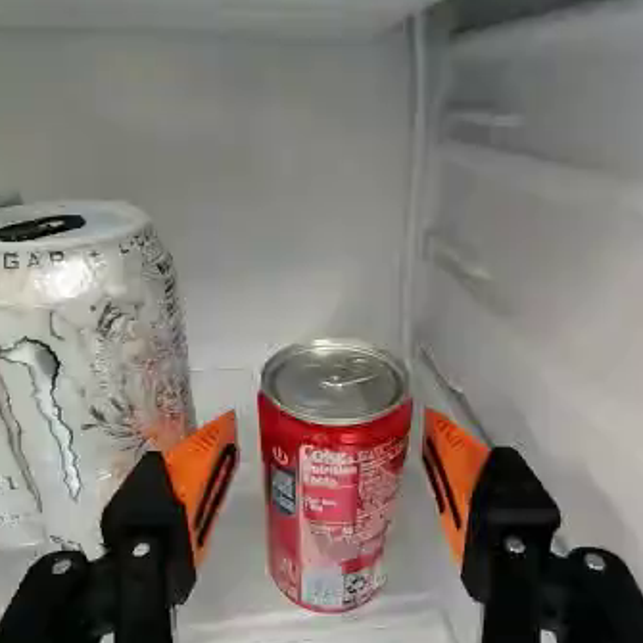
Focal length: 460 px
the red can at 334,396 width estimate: 1.9 in
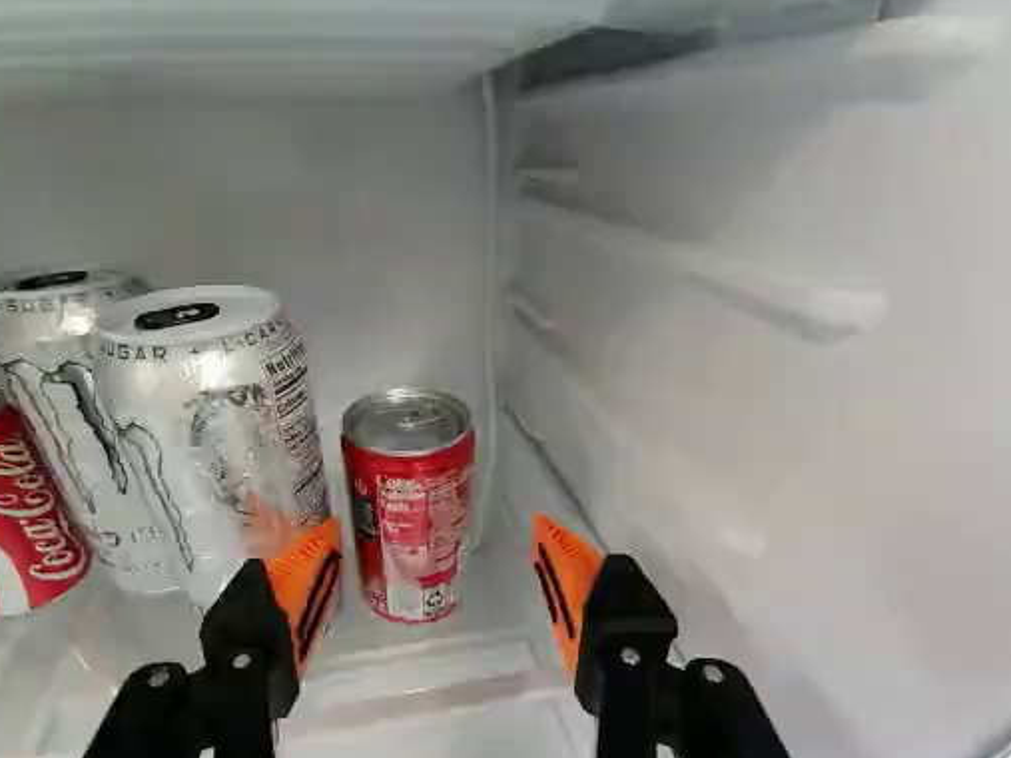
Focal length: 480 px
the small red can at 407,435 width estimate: 2.0 in
